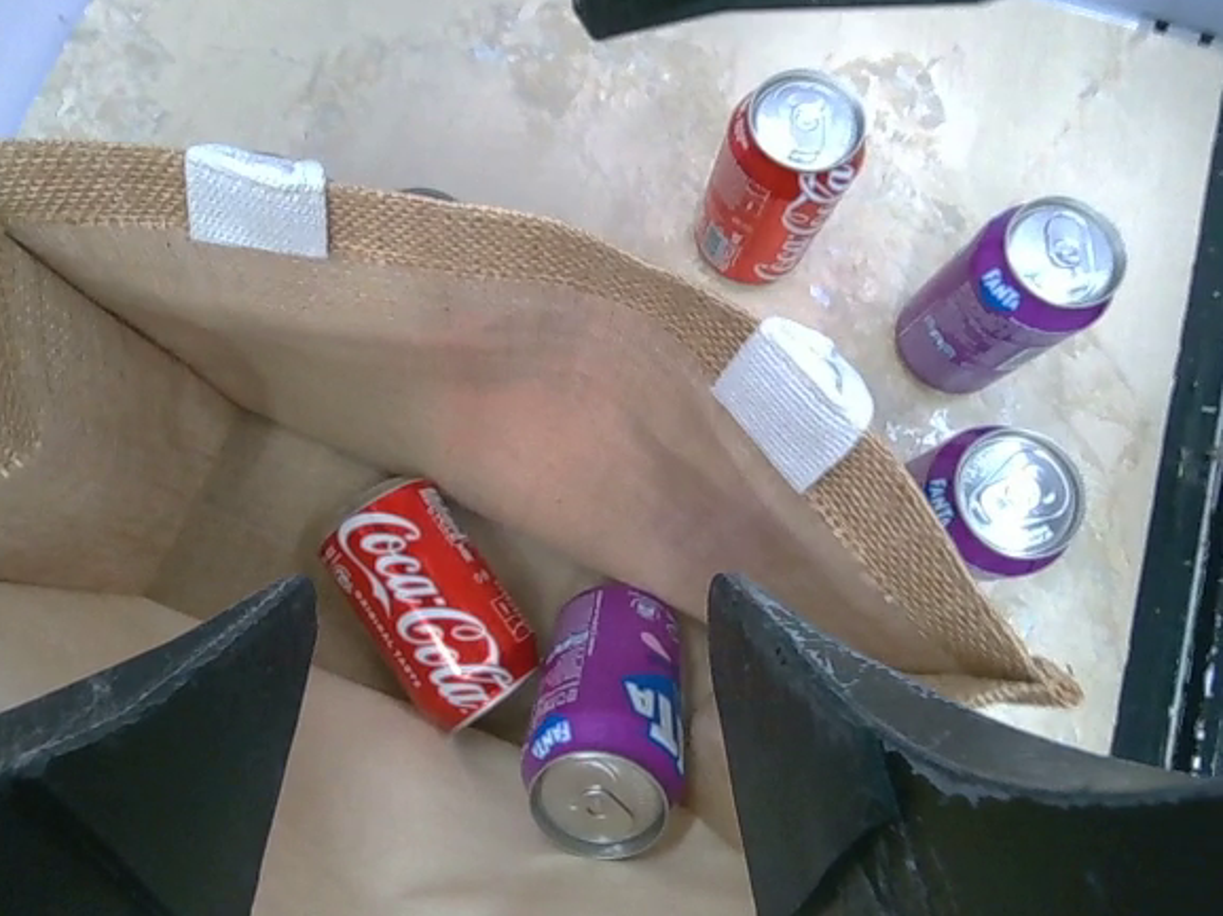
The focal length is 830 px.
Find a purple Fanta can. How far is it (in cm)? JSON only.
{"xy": [1004, 489], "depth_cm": 33.8}
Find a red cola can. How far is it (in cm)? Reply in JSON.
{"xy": [792, 151], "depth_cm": 37.3}
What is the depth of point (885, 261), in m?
0.485
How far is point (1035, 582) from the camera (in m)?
0.442
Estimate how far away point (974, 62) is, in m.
0.518
